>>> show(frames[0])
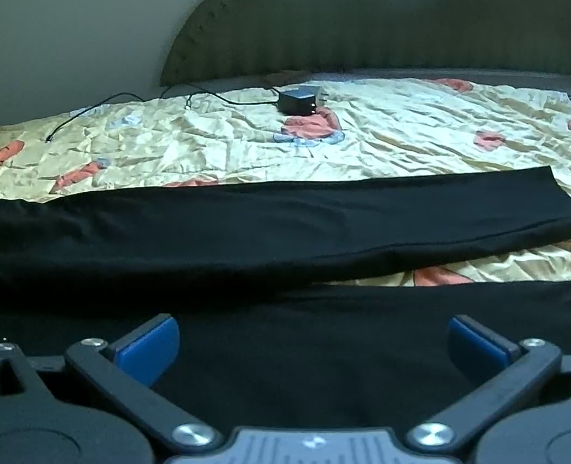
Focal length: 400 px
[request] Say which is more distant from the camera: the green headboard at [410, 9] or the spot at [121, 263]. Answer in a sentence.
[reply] I think the green headboard at [410, 9].
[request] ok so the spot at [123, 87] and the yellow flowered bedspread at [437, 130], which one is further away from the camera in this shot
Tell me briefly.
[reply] the spot at [123, 87]
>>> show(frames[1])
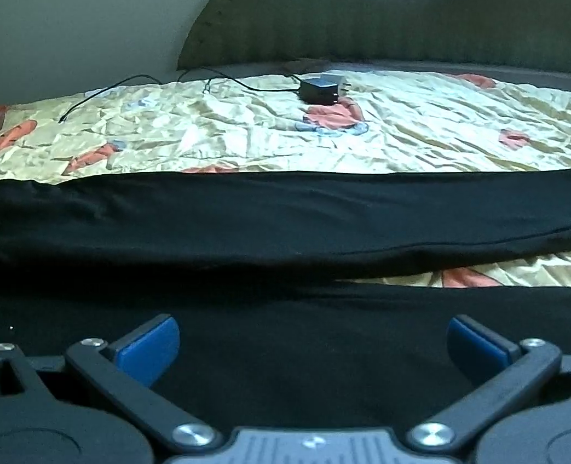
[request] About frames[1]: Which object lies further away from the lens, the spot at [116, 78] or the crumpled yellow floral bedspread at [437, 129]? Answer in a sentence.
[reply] The farther one is the spot at [116, 78].
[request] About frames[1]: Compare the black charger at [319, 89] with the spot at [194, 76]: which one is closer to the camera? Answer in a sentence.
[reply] Pretty sure it's the black charger at [319, 89].
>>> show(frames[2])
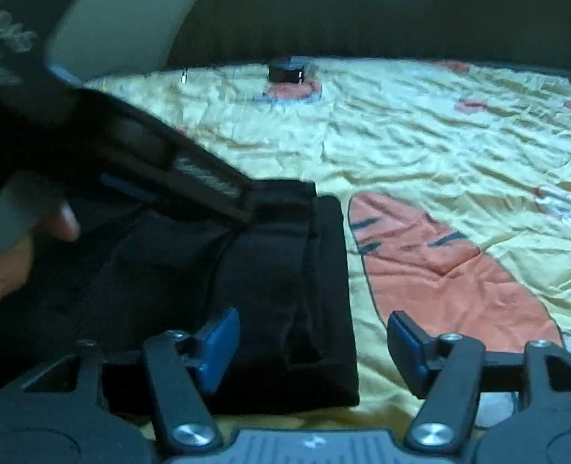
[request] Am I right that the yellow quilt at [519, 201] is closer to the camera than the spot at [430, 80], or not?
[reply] yes
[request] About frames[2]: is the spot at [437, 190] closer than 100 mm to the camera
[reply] no
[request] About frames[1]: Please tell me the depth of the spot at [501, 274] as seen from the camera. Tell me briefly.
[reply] Roughly 279 mm from the viewpoint.
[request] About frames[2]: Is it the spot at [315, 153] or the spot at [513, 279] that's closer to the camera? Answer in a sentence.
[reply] The spot at [513, 279] is closer.
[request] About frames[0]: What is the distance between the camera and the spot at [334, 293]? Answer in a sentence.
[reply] The camera is 284 mm from the spot at [334, 293].
